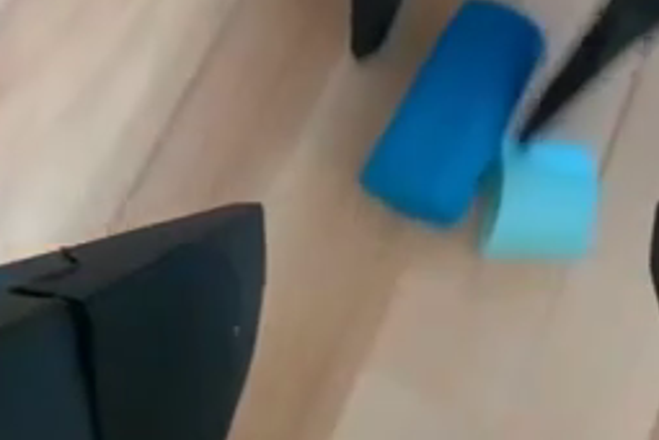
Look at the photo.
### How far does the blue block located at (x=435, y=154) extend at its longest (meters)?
Maybe 0.067 m.

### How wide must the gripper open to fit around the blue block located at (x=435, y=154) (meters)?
Somewhere near 0.028 m.

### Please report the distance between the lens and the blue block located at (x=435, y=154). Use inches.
It's 8.8 in away.

